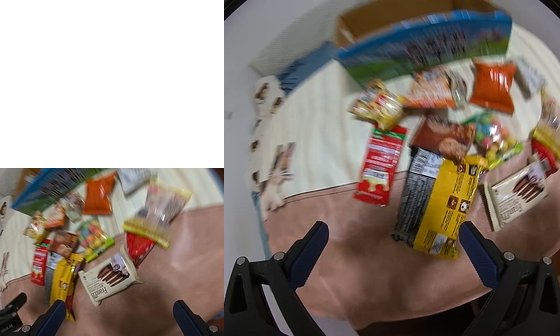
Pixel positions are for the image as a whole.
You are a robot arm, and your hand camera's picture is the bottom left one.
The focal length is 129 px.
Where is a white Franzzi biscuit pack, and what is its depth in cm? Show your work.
Location: (108, 278)
Endpoints: (101, 262), (117, 293)
Apparent span = √((117 − 101)² + (293 − 262)²) = 35 px
Physical span ≈ 6.8 cm
Distance from the camera = focal length × physical span ÷ apparent span = 129 × 6.8 ÷ 35 = 25.1 cm
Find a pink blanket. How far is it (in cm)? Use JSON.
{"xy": [193, 251], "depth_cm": 21.4}
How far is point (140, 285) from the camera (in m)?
0.245
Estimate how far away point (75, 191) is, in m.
0.307
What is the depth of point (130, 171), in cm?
22.9
